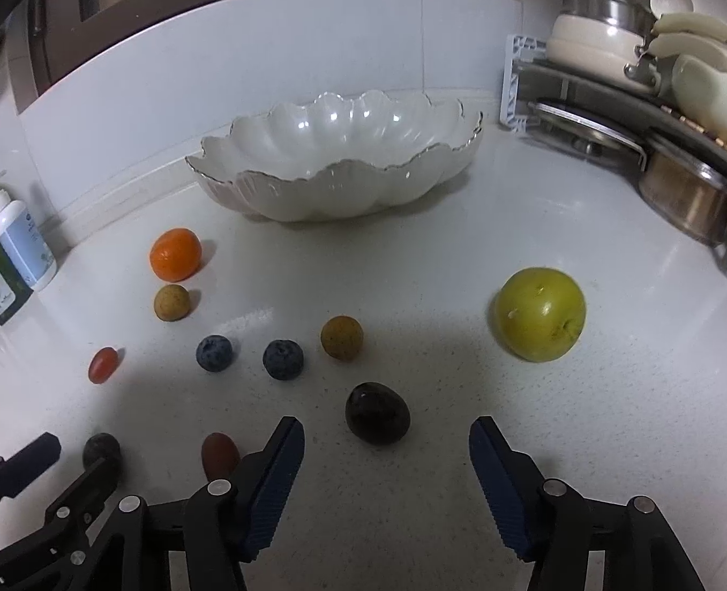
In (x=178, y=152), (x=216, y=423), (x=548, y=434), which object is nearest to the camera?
(x=548, y=434)

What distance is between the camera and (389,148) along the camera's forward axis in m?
0.36

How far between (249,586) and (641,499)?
14.8 centimetres

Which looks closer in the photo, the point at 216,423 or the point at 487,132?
the point at 216,423

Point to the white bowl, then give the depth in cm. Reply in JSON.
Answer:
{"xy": [339, 142], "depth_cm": 38.2}

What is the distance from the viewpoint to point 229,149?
32.8 cm

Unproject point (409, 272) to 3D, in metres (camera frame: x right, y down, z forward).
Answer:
(0.030, -0.015, 0.218)

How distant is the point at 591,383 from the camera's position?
0.14 meters

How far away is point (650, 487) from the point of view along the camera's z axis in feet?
0.31

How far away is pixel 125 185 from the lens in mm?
357

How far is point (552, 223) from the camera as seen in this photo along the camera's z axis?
25.2cm

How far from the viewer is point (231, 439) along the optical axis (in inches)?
5.36

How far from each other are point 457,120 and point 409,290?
21.6 centimetres

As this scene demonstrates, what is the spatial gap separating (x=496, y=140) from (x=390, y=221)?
279 mm

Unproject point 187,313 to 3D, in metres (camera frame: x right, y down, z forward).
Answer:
(-0.124, 0.009, 0.209)

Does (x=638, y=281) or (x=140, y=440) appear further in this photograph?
(x=638, y=281)

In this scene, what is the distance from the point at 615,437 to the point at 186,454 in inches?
8.77

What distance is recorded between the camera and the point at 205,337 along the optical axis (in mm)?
195
